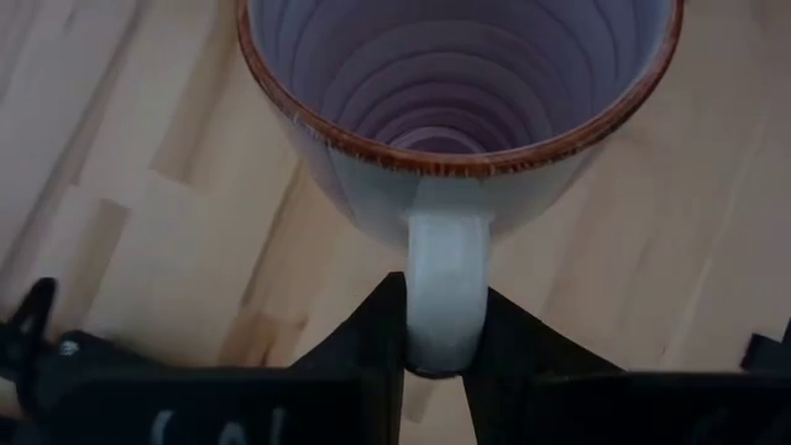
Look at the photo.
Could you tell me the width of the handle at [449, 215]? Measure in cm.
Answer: 1.6 cm.
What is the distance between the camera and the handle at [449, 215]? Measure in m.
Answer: 0.078 m.
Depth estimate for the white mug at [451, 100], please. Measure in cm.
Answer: 13.9 cm.
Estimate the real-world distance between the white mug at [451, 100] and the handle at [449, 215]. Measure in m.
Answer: 0.074 m.
